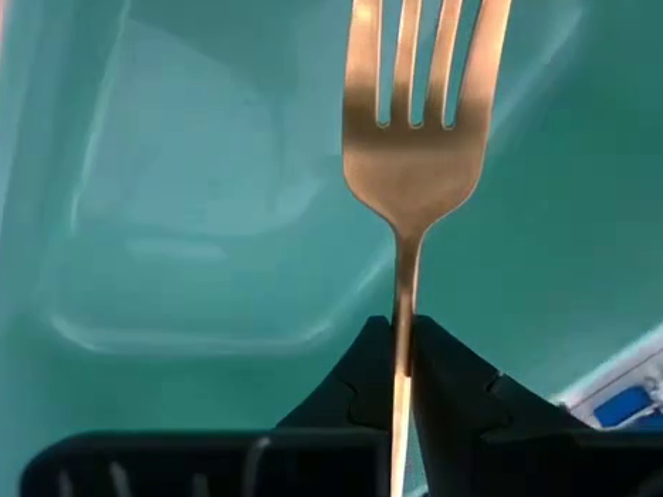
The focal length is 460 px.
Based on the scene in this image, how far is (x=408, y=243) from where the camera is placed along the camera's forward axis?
3.59 inches

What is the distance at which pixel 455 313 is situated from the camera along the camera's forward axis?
143 mm

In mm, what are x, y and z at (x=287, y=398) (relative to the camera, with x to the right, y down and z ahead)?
(-16, 56, 173)

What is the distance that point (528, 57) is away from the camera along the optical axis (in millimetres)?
127

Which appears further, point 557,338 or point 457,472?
point 557,338

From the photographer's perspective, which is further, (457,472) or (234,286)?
(234,286)

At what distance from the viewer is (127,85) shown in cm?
10.7

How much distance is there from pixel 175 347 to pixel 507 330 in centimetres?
11.5

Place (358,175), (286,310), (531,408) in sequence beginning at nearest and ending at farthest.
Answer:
(531,408) → (358,175) → (286,310)

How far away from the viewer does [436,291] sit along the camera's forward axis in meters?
0.15

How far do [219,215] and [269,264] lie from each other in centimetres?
2.8

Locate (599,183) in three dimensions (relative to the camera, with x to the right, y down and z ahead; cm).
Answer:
(7.1, -1.7, 11.6)

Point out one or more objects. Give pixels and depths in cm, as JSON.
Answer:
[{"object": "gold fork", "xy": [408, 124], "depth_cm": 8.8}, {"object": "teal bin", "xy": [168, 209], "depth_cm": 13.4}]

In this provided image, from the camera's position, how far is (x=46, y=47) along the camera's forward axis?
3.82 inches

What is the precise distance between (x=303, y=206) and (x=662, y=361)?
197.29 inches

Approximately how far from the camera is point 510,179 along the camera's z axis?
0.13 metres

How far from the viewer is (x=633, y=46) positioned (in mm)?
112

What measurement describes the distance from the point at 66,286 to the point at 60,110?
5.8 cm
